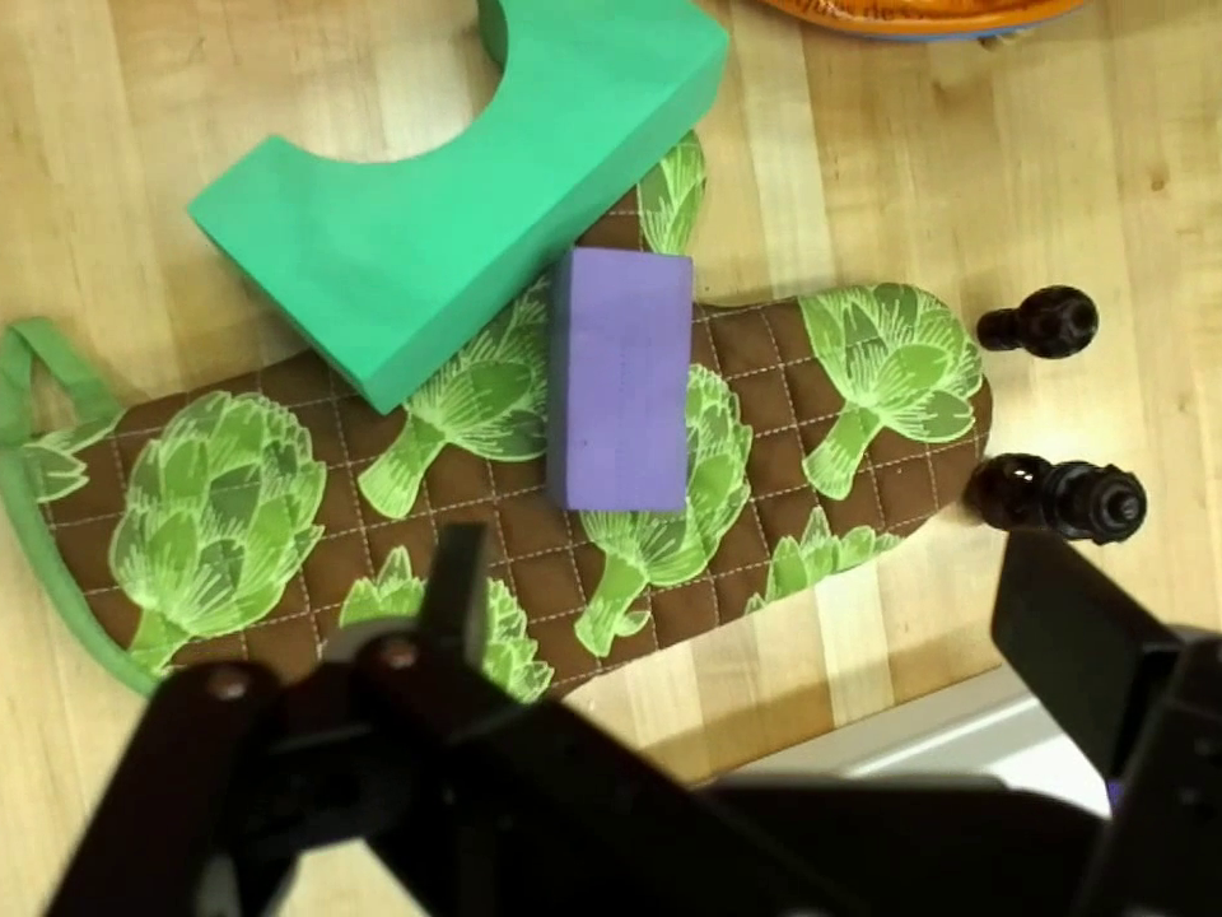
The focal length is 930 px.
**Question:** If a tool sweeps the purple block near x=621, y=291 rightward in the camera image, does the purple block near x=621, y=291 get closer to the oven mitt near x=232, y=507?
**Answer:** no

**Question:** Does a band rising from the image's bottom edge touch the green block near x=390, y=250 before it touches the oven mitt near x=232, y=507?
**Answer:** no

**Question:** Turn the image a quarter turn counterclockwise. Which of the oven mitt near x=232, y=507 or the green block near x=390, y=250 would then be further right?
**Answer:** the oven mitt

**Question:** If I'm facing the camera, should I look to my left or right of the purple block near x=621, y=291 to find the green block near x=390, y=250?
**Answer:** right

